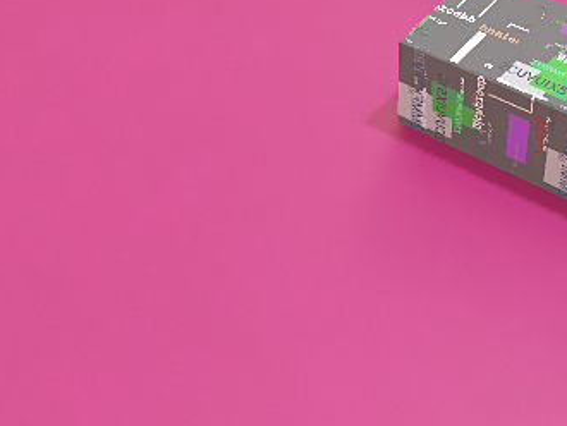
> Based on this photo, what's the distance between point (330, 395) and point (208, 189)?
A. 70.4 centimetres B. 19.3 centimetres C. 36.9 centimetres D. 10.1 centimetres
D. 10.1 centimetres
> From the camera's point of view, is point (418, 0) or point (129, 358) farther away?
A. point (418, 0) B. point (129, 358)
A. point (418, 0)
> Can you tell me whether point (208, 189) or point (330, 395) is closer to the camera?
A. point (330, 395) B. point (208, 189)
A. point (330, 395)
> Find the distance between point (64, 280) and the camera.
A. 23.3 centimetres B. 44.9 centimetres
B. 44.9 centimetres
